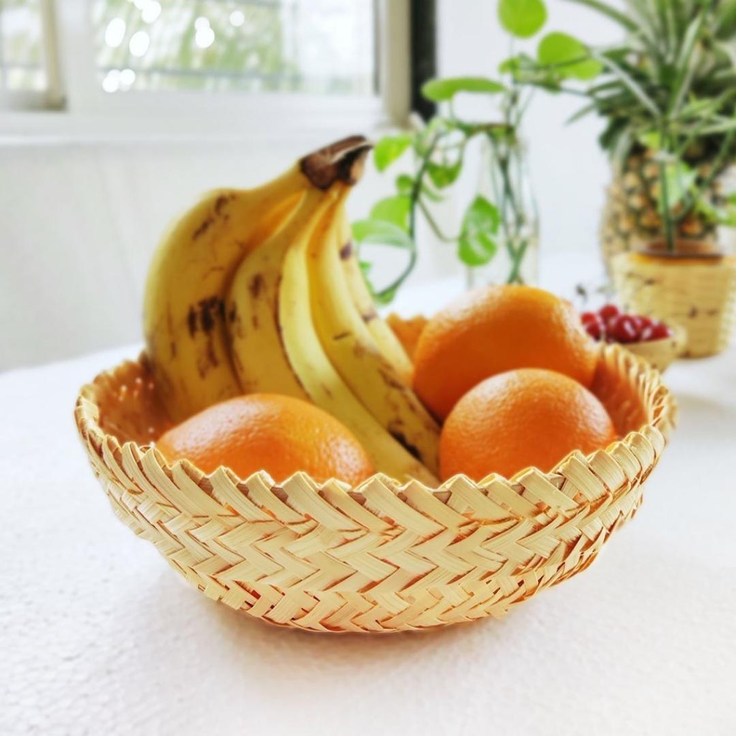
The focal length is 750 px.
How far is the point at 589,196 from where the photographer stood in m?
1.74

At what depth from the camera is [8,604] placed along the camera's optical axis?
1.24 ft

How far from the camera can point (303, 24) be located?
1509mm

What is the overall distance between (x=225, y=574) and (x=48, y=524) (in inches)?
8.8

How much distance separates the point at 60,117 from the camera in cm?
113

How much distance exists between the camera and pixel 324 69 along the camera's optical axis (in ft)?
5.16

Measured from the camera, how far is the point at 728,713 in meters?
0.29

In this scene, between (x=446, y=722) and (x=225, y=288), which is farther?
(x=225, y=288)

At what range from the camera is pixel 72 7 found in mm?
1110

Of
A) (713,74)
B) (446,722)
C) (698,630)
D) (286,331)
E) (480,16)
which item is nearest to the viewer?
(446,722)

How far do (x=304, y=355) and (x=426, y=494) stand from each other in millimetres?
261

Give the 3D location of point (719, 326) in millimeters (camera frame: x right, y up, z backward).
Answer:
(384, 45, -819)

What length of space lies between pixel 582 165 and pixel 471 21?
0.40 metres

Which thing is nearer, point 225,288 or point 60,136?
point 225,288

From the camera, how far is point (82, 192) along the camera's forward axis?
40.8 inches

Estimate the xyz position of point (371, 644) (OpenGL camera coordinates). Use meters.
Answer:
(0.00, -0.12, -0.33)

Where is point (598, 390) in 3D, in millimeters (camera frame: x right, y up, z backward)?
(162, -16, -527)

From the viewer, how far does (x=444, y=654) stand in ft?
1.07

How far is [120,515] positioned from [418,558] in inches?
5.6

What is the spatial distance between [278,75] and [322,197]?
1.10 m

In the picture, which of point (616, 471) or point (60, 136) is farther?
point (60, 136)

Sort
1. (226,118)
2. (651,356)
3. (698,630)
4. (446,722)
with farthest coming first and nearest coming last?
(226,118)
(651,356)
(698,630)
(446,722)

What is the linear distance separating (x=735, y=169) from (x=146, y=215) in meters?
0.83
